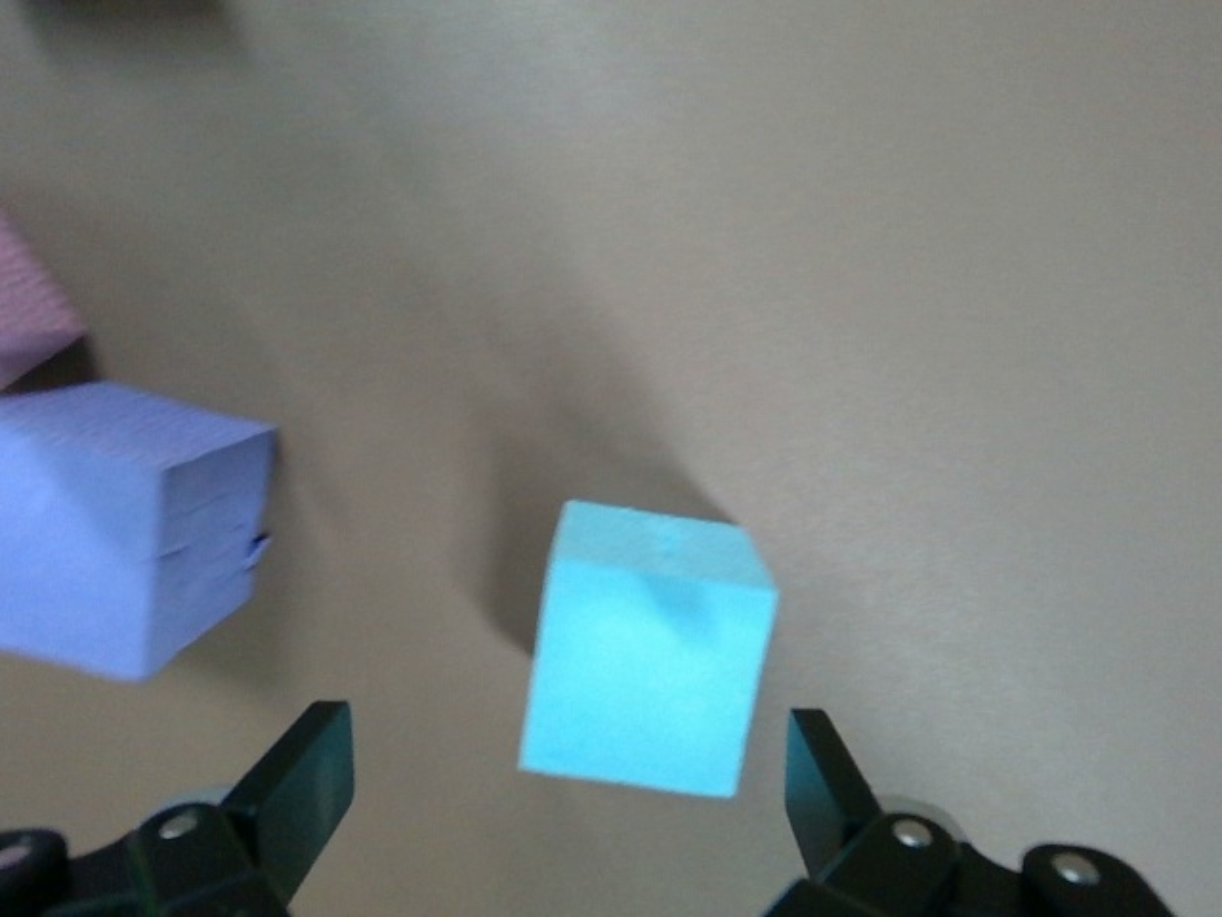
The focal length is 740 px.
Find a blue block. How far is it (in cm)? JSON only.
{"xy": [659, 602], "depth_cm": 18.9}
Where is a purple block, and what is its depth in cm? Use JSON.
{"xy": [41, 323], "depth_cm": 21.9}
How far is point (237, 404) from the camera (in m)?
0.24
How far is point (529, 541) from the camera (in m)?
0.25
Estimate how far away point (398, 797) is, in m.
0.27
